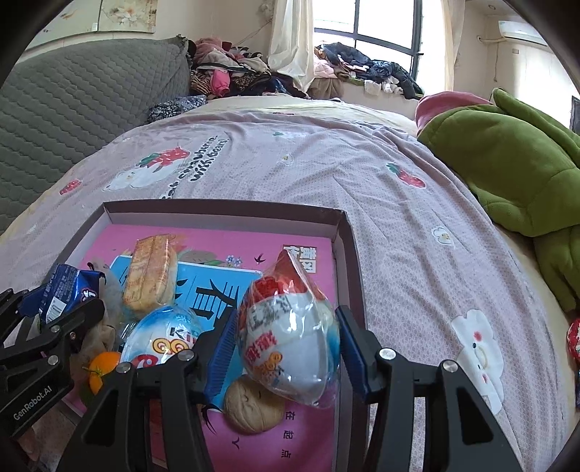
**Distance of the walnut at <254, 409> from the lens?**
0.090 meters

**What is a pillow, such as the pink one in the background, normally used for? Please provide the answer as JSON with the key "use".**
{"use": "supporting the head while resting or sleeping"}

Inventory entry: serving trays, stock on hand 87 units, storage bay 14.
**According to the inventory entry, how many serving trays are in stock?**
There are 87 units of serving trays in stock.

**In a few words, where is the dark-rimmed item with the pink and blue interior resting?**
On the bed

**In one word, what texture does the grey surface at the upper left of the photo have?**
Quilted

